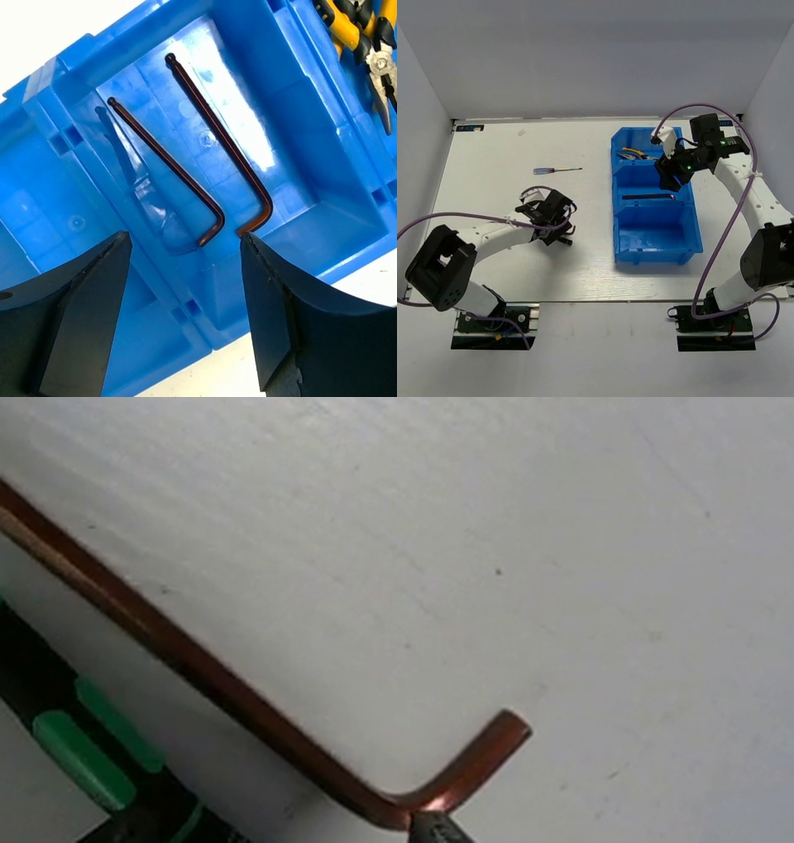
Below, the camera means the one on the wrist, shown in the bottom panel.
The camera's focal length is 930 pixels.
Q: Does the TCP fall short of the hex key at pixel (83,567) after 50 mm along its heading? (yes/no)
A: No.
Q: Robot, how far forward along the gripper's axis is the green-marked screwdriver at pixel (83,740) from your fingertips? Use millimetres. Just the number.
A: 5
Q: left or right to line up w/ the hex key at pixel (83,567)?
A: left
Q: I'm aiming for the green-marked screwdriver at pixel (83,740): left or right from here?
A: left
